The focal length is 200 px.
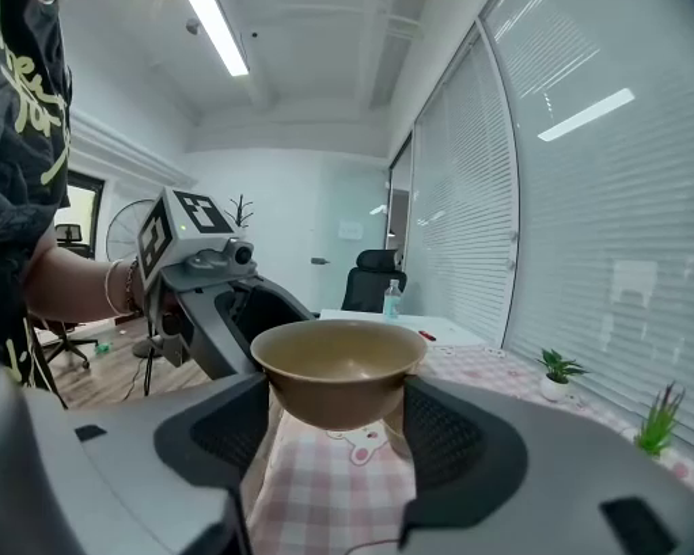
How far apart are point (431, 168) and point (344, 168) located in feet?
4.986

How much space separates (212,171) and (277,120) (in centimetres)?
120.3

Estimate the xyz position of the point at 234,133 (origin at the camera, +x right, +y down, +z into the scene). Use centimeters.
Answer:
(-164.3, -213.3, 239.4)

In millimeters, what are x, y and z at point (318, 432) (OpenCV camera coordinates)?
(-37, 213, 240)

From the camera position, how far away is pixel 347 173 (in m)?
2.512

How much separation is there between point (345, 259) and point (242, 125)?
100.34 inches

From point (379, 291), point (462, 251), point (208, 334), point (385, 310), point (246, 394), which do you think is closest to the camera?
point (246, 394)

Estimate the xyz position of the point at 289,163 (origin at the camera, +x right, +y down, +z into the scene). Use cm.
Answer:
(-75.3, -152.9, 246.0)

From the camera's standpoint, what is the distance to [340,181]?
2.508m

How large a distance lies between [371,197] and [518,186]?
2132 mm

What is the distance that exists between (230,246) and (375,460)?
0.957 feet

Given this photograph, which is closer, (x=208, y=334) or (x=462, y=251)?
(x=208, y=334)

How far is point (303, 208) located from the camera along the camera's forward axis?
248.4 cm

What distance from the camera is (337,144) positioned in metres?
2.499

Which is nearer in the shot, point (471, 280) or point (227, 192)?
point (471, 280)

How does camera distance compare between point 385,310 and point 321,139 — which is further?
point 321,139

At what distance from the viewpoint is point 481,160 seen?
2.492ft

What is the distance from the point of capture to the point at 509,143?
0.564 m

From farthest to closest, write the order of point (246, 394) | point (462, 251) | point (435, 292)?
point (435, 292) → point (462, 251) → point (246, 394)

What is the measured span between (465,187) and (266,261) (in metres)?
2.264

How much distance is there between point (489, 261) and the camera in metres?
0.714

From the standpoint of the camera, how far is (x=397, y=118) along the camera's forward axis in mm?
2085

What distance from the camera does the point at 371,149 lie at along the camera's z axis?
8.284 feet
